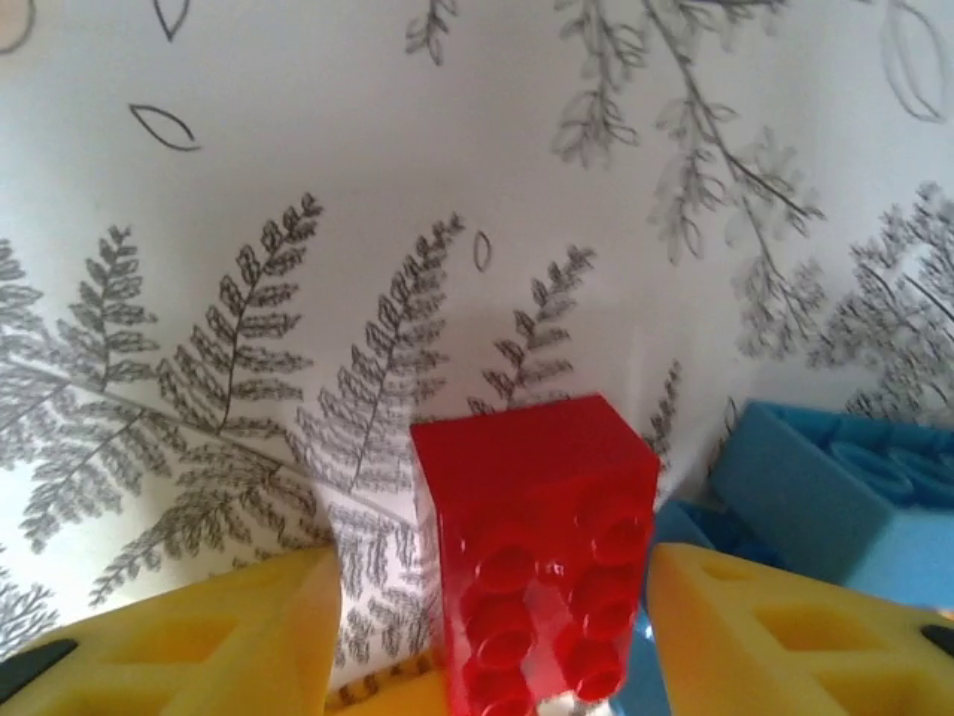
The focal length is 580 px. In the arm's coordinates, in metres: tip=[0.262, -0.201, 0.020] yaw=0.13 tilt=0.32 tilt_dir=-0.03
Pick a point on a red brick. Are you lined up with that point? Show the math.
Red brick: pixel (534, 552)
Spot straight below the gripper: (493, 571)
Offset right in the picture ~ 0.003 m
Offset up in the picture ~ 0.014 m
Picture right, in the arm's axes = (cos(yaw), sin(yaw)) = (cos(0.13), sin(0.13)) = (0.992, 0.130)
Picture up, in the arm's axes = (-sin(yaw), cos(yaw)) = (-0.130, 0.992)
Move = offset right * picture right + offset up * picture up = 0.003 * (0.992, 0.130) + 0.014 * (-0.130, 0.992) = (0.001, 0.014) m
Goal = tip + move = (0.262, -0.201) + (0.001, 0.014) = (0.263, -0.187) m
Distance to move = sqrt(0.001**2 + 0.014**2) = 0.014 m
Lined up (within 0.02 m)? 0.014 < 0.02, so yes
